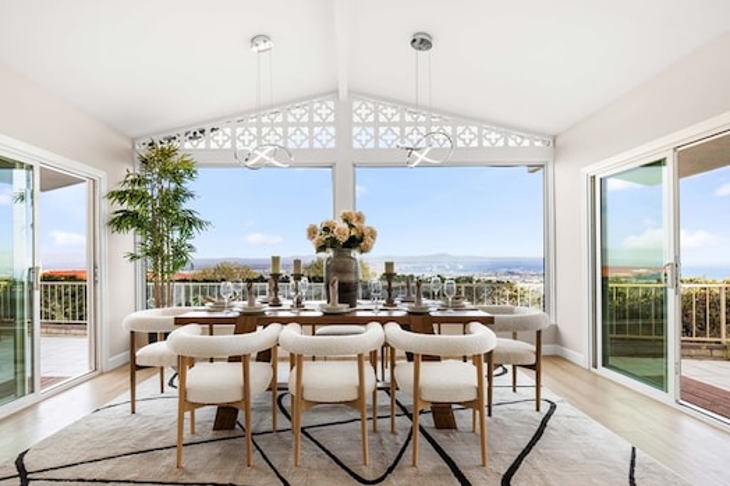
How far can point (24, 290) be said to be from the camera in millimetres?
3268

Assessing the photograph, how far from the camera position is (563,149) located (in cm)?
493

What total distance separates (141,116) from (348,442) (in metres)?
3.92

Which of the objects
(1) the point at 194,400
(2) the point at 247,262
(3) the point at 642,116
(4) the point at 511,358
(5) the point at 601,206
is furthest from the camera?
(2) the point at 247,262

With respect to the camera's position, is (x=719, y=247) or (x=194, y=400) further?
(x=719, y=247)

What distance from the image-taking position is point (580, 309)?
14.7 ft

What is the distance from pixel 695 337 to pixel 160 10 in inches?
239

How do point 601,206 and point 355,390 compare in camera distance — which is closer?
point 355,390

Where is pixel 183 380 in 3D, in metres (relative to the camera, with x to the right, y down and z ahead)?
(-0.95, 0.72, 2.10)

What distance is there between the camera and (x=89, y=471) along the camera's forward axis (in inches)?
81.8

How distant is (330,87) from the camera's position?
15.9 feet

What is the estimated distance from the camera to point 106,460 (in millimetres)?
2209

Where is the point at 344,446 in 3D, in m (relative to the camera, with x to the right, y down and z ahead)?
(-0.12, 1.22, 2.41)

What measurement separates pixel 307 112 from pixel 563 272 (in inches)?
139

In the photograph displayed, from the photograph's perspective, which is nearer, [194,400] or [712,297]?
[194,400]

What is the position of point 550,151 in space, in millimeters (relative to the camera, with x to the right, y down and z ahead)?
(2218, -1088, 5119)

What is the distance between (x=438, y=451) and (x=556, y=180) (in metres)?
3.80

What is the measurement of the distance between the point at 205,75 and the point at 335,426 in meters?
3.36

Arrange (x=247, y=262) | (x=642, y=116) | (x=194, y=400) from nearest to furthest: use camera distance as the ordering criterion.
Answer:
(x=194, y=400) → (x=642, y=116) → (x=247, y=262)

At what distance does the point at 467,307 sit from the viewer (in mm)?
3179

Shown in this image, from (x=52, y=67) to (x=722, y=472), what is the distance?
513 cm

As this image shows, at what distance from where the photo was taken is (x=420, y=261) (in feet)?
18.2

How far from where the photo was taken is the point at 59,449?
7.70 ft
